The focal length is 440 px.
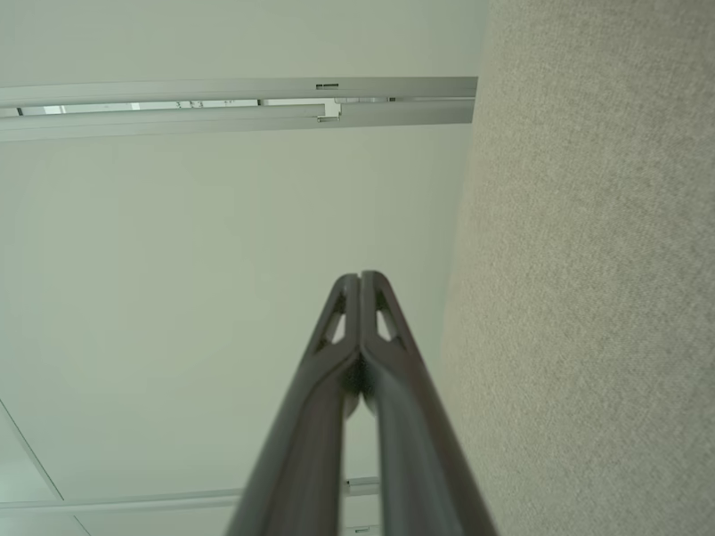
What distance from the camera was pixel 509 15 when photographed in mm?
286

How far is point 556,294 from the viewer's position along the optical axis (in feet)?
0.770

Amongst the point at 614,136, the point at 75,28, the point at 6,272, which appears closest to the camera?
the point at 614,136

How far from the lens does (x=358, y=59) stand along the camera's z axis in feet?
2.148

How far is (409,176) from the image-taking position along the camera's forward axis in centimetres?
75.0

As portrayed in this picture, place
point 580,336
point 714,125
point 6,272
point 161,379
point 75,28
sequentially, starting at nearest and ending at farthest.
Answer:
point 714,125 < point 580,336 < point 75,28 < point 6,272 < point 161,379

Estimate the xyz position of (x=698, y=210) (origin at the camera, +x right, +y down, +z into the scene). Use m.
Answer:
(0.113, -0.019, 0.145)

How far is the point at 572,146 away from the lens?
215mm

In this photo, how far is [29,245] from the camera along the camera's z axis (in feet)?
2.460

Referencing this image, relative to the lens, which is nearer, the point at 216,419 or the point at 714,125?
the point at 714,125

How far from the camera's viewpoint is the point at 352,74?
66.6 cm

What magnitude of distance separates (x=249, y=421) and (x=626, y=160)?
998 mm

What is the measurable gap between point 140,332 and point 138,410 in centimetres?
22.5

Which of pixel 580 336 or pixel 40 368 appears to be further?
pixel 40 368

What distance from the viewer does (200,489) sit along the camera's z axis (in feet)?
3.715

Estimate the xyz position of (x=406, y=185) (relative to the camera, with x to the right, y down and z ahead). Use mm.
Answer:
(85, -141, 757)

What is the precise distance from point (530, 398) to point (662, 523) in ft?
0.338

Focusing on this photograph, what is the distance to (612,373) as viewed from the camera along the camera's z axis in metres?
0.193

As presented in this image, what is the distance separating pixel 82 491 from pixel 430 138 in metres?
1.201

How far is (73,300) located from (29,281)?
0.081 m

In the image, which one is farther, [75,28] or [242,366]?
[242,366]

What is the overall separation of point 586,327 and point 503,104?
16.6 cm

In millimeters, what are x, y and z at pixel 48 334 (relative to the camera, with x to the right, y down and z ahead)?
(-608, 132, 845)
